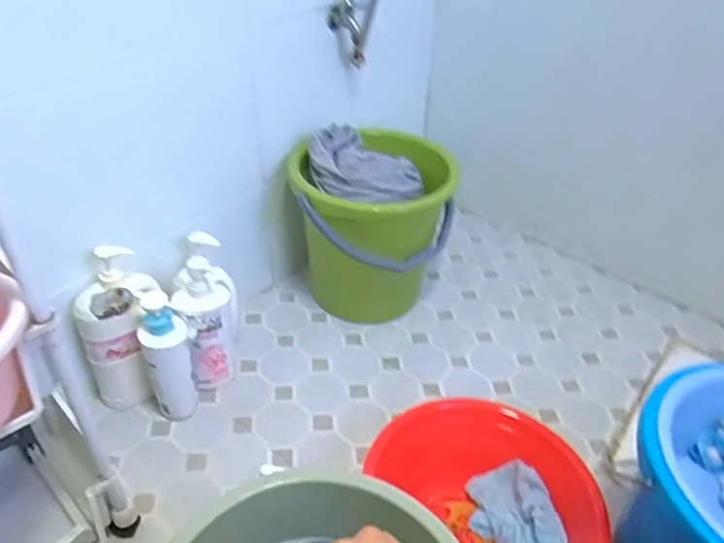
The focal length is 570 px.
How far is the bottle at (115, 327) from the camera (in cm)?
93.6
